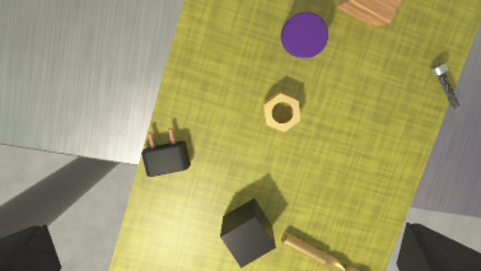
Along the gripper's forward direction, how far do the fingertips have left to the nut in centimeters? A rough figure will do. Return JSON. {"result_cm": 20}
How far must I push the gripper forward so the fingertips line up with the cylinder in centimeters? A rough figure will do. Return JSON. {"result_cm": 20}
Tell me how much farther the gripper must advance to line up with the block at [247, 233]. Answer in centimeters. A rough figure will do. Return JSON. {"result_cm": 14}
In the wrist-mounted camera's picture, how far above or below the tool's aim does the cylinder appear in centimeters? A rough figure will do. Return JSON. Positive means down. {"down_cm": -2}
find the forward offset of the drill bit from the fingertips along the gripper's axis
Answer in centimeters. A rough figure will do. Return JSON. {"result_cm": 16}
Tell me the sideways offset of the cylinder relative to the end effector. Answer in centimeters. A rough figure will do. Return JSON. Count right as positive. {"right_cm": 4}
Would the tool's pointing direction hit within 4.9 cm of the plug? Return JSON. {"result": false}
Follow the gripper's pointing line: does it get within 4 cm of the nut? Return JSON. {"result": false}
